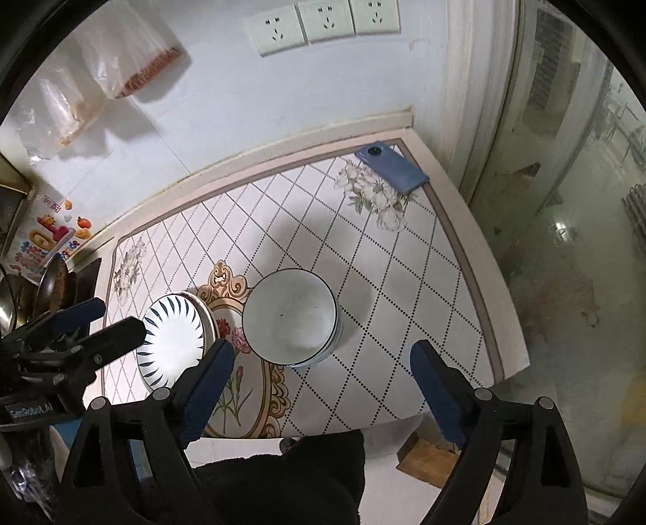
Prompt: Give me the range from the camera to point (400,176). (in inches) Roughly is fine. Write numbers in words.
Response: Seventeen inches

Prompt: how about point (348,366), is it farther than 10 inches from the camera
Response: Yes

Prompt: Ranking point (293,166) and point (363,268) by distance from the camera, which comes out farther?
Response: Point (293,166)

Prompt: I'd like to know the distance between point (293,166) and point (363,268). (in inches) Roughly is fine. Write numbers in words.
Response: Eleven inches

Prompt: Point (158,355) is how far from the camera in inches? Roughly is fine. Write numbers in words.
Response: Fifteen inches

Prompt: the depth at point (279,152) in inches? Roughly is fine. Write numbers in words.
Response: Twenty-one inches

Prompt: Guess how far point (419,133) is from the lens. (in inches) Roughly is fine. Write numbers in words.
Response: Nineteen inches

